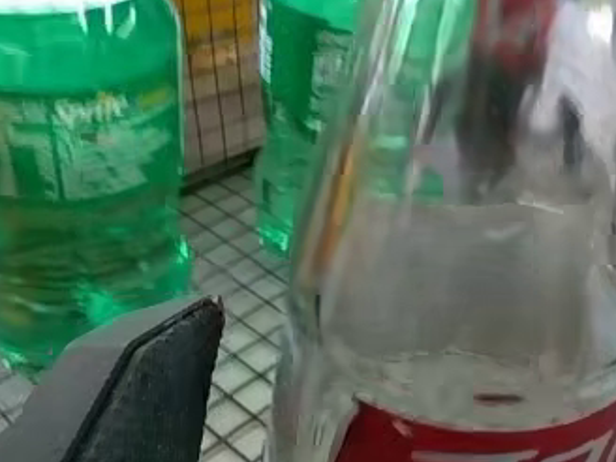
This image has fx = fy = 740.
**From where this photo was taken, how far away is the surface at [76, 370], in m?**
Roughly 0.076 metres from the viewpoint.

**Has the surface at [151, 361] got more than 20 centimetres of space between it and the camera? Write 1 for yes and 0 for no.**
0

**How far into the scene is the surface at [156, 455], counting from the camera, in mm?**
Looks like 78 millimetres.

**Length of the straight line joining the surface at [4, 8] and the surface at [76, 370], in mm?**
Somewhere around 119 millimetres.

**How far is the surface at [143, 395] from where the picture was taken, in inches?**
I'd say 3.0 inches.

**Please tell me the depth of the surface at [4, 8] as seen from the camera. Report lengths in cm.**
Maybe 17.0 centimetres.

